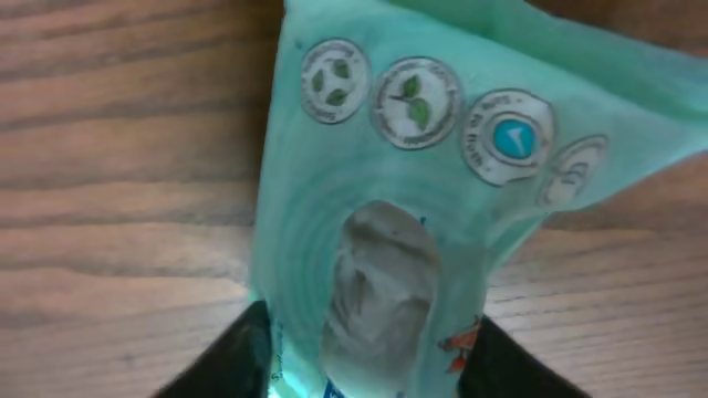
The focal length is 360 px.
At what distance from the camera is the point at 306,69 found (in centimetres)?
7.1

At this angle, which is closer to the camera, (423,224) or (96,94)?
(423,224)

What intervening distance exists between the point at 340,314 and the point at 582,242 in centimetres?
7.1

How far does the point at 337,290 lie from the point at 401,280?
0.014 metres

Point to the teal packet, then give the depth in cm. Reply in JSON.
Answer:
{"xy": [375, 199], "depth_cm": 7.3}

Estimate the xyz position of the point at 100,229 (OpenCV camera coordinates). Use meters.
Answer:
(-0.074, 0.010, 0.105)

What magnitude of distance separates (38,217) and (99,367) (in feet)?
0.183

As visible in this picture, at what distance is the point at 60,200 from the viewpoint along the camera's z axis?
0.337 feet

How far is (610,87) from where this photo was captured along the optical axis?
0.078m

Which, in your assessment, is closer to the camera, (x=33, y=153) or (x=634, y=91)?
(x=634, y=91)

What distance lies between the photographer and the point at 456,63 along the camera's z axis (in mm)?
69

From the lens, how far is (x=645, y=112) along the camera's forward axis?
3.07 inches

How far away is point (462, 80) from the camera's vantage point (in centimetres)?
6.9

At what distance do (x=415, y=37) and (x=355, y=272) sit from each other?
0.049 m

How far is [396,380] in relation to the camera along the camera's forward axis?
76 millimetres

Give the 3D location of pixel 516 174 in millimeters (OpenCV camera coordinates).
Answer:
(33, -5, 71)

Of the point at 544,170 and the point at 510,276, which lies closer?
the point at 544,170

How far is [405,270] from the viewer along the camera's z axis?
0.238 feet
